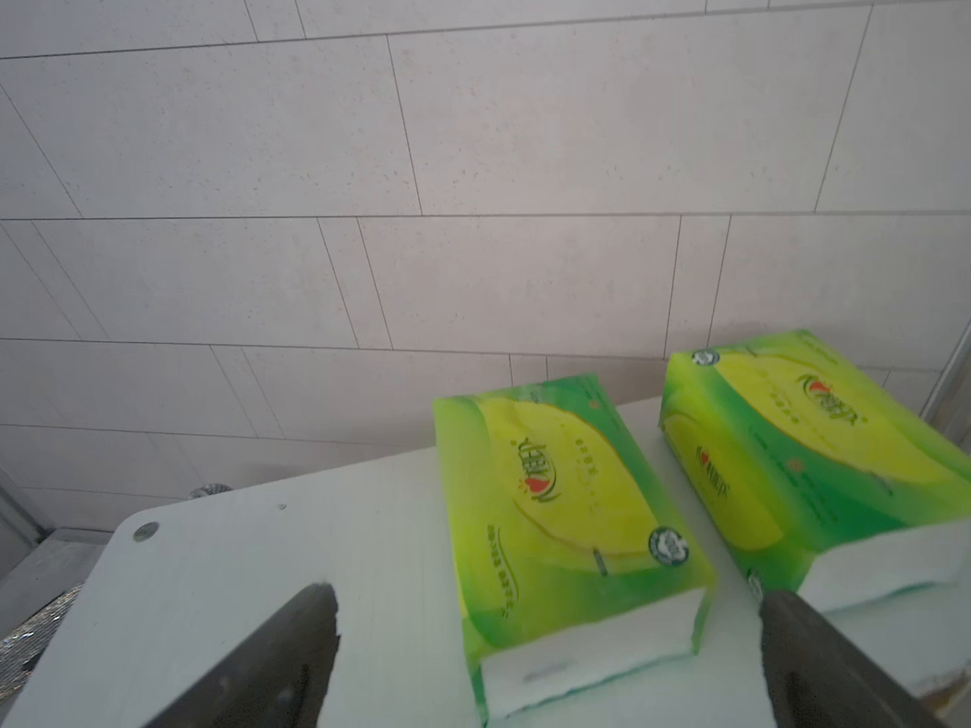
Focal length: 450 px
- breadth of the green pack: 96 millimeters
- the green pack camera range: 187 millimeters
